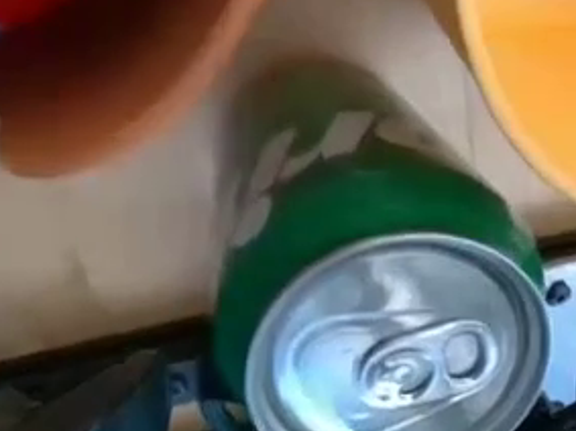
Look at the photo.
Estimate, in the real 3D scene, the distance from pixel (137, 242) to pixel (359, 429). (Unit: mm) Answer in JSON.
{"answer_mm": 134}
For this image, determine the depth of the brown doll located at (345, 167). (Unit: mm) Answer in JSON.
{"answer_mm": null}
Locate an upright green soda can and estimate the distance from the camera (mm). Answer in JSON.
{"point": [379, 348], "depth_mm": 115}
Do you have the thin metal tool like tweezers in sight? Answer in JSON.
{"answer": false}
